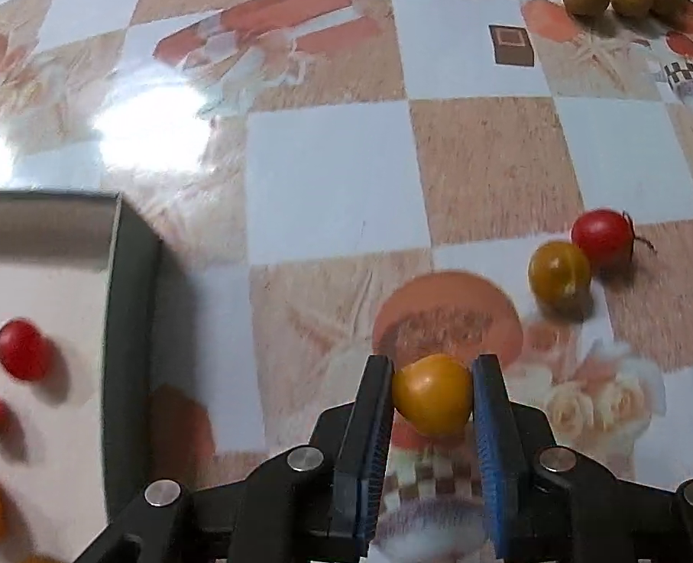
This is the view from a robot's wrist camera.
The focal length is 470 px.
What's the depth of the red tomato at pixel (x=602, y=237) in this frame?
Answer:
149 mm
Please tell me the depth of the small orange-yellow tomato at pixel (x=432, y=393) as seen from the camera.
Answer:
106 mm
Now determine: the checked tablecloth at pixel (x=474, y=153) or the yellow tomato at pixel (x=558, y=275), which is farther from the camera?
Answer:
the checked tablecloth
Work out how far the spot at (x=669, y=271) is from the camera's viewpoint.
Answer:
163 mm
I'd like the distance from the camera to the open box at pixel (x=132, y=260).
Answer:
145 mm
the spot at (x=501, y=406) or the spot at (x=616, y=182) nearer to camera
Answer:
the spot at (x=501, y=406)
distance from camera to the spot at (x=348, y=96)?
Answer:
182 mm
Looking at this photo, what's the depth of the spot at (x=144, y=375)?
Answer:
153 mm
